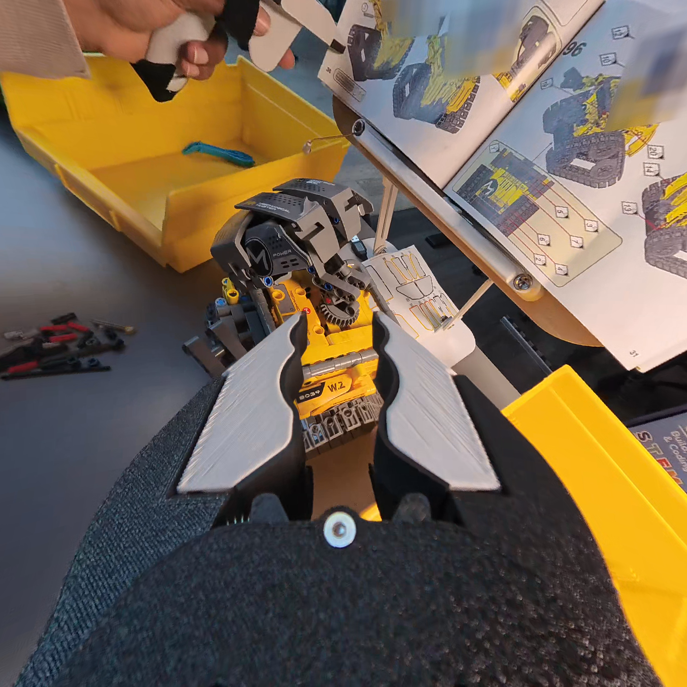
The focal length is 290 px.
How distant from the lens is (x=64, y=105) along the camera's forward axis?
295mm

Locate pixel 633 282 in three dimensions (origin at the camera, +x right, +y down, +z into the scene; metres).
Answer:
(0.177, -0.037, 0.175)

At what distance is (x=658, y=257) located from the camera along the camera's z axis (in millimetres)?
169

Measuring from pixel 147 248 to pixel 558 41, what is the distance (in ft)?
1.136

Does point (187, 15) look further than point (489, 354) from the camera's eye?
No

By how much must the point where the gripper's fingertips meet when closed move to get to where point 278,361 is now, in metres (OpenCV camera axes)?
(-0.022, 0.020, -0.054)

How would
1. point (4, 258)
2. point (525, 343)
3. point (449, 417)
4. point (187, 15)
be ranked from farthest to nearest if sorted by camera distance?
point (525, 343) > point (4, 258) > point (187, 15) > point (449, 417)

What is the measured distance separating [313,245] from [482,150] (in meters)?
0.162

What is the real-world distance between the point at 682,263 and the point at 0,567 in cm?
43.0

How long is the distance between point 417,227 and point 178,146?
1659 millimetres

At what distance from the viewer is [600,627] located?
0.044m

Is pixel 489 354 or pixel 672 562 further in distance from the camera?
pixel 489 354

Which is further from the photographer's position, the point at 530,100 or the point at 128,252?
the point at 128,252

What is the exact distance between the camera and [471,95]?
0.201 metres

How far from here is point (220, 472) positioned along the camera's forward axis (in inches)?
2.55

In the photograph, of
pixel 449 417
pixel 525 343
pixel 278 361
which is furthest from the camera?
pixel 525 343

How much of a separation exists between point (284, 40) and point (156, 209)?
0.223 metres

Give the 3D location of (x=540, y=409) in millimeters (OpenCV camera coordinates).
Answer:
(200, 67, 292)

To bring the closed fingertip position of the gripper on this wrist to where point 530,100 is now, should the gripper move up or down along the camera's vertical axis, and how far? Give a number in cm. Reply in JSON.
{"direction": "up", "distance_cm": 14.8}

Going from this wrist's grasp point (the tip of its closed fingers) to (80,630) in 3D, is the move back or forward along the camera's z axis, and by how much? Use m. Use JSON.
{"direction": "back", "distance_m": 0.109}

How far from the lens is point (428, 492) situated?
6.5cm

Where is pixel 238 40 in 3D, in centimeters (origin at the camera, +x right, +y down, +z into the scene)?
(-8.2, -23.7, 22.6)

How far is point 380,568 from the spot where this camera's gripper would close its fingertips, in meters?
0.118

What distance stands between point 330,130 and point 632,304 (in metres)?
0.399

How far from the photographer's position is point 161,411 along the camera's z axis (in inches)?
9.27

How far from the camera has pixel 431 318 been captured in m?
0.381

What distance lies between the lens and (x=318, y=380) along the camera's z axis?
174 millimetres
